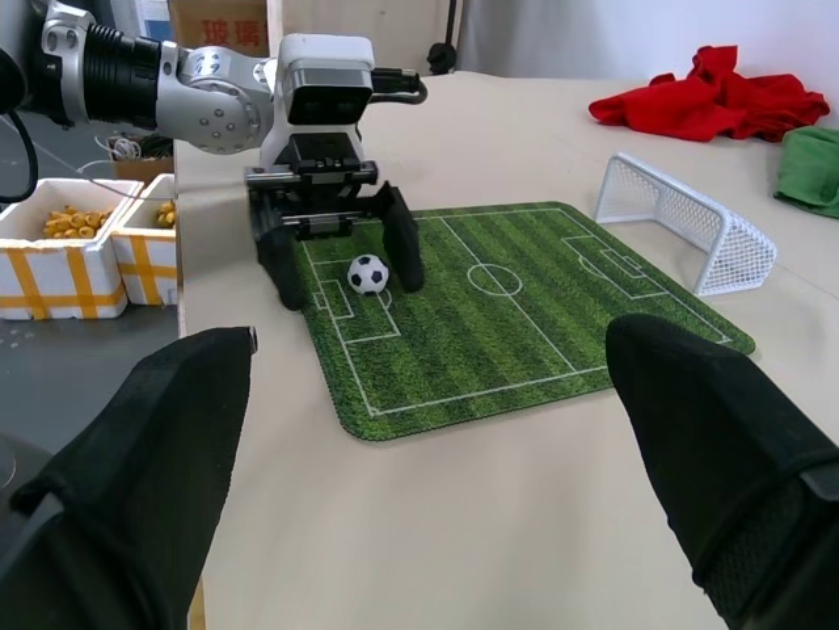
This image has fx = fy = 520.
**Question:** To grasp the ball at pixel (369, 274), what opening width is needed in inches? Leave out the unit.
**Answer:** 1

